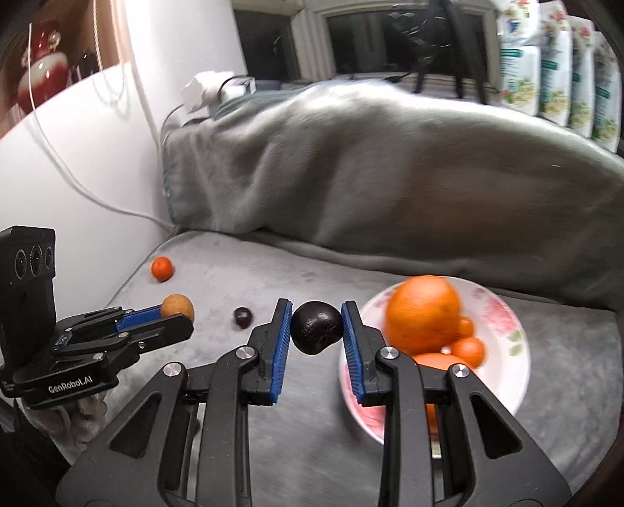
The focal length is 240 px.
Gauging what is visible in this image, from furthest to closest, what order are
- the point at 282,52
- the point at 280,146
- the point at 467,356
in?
the point at 282,52 > the point at 280,146 > the point at 467,356

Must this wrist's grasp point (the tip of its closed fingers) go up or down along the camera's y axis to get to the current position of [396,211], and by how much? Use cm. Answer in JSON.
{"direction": "up", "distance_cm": 7.1}

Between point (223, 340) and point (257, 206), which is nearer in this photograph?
point (223, 340)

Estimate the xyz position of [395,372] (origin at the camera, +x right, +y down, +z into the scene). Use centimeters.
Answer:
(2.7, 4.2, 6.9)

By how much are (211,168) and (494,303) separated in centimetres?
40.6

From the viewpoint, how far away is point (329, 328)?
0.360 feet

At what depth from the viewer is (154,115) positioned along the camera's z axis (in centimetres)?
34.1

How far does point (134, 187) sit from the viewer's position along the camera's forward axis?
35.8cm

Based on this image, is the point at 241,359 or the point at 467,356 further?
the point at 467,356

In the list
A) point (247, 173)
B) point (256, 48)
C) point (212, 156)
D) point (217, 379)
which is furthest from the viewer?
point (256, 48)

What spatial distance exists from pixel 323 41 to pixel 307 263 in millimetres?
945

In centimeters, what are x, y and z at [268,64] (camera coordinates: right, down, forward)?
(-16.8, -67.2, 69.3)

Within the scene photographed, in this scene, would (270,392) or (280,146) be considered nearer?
(270,392)

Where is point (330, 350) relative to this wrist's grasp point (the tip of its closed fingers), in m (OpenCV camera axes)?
(0.015, 0.067, 0.094)

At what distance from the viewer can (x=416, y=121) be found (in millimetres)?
171

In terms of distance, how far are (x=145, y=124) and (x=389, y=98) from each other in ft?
1.441

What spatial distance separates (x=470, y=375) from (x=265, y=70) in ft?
3.124

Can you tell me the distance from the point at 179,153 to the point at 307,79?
73.3 centimetres

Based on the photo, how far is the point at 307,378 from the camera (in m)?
0.204

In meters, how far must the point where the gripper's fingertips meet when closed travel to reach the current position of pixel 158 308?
0.123

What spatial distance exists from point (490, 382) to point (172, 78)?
68.1 centimetres

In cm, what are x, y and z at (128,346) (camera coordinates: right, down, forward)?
(-10.9, 5.9, 10.1)

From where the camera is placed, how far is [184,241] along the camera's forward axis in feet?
1.373

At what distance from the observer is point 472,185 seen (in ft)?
0.586

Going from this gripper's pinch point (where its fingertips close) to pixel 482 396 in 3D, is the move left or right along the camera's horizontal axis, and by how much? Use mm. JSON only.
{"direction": "right", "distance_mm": 52}

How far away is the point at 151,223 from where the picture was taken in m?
0.411

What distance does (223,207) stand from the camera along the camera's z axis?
360 mm
